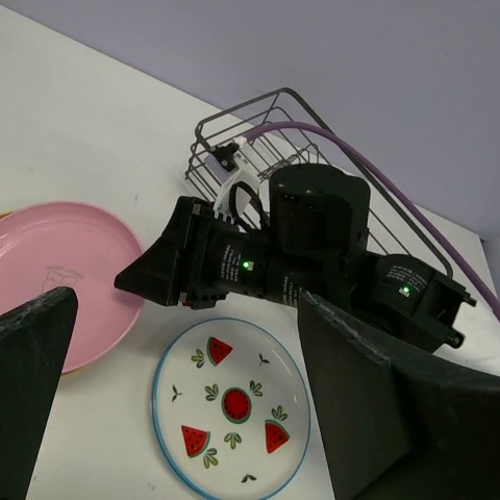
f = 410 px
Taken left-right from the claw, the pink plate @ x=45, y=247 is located 17.7 cm left.
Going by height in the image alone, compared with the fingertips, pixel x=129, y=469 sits lower.
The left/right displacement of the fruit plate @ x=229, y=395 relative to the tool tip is 4.0 cm right.
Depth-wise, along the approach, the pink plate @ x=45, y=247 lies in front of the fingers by 22.4 cm.
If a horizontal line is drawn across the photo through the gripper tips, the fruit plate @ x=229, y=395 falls below it.
